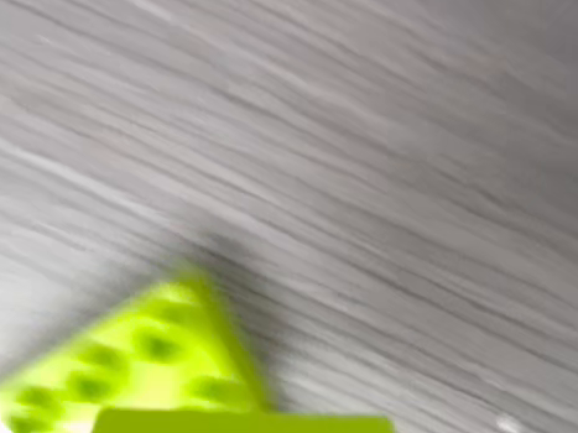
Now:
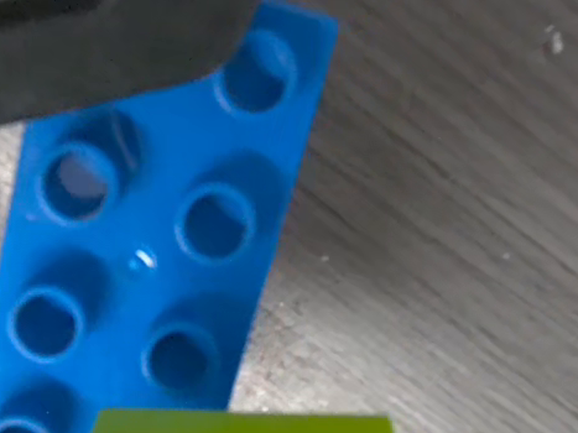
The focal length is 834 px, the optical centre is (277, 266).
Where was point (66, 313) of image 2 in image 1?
moved
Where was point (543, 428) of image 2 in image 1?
out of view
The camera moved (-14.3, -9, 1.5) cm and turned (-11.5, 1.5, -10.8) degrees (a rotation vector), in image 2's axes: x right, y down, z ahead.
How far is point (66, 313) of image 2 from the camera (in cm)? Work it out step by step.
In image 1: it moved, so can't triangulate
Depth by eye ≈ 9.5 cm
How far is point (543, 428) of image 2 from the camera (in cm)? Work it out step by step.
In image 1: out of view, so can't triangulate
Depth by eye ≈ 16.0 cm
